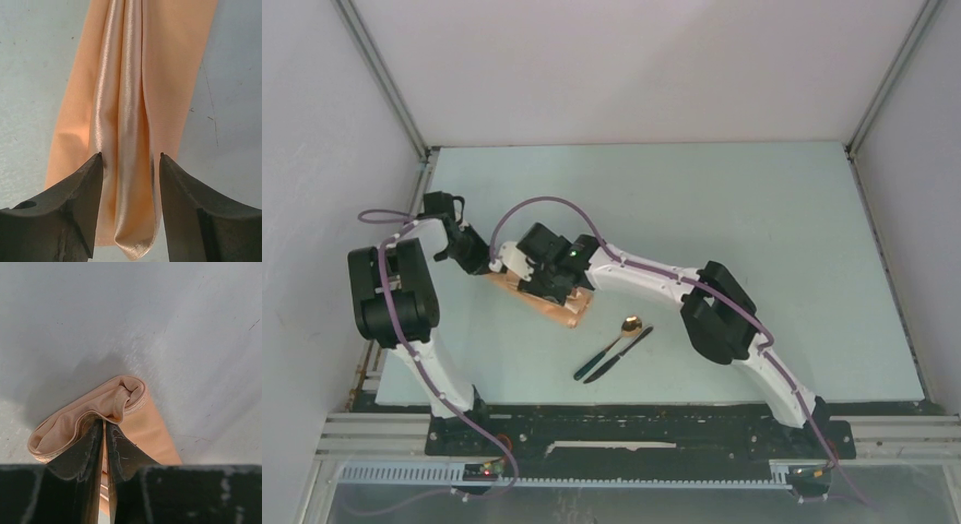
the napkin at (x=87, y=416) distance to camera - 5.4 inches
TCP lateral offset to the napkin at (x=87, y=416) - left 0.3 inches
